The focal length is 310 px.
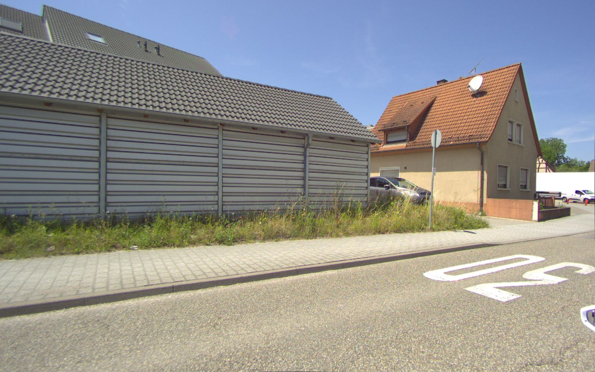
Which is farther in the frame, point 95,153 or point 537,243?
point 537,243

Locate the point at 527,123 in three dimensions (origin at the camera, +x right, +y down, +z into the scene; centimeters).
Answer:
(1542, -423, 2069)

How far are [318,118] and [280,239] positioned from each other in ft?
15.8

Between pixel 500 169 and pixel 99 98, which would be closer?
pixel 99 98

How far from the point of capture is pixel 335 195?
10271mm

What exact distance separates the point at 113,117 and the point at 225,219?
347 cm

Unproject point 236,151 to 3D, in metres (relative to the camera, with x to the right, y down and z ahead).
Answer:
(-1.79, -1.01, 8.63)

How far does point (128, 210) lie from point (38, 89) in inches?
118

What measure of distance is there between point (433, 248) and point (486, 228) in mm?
5224

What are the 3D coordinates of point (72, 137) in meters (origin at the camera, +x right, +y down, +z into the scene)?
(-5.02, -1.08, 6.76)

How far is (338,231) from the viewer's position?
853 cm

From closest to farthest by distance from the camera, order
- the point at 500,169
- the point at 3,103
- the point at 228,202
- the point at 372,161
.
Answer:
the point at 3,103
the point at 228,202
the point at 500,169
the point at 372,161

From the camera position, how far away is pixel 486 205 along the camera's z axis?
55.2 ft

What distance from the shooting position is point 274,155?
9.29 m

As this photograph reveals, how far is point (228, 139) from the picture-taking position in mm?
8519

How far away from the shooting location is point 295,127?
9.04m

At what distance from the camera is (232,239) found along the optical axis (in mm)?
7087

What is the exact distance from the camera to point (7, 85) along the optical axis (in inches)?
239

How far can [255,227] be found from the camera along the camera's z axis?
7761 mm

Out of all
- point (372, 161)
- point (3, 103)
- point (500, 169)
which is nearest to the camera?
point (3, 103)

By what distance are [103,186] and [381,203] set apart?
8.93m

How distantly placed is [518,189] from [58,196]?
23.9 m
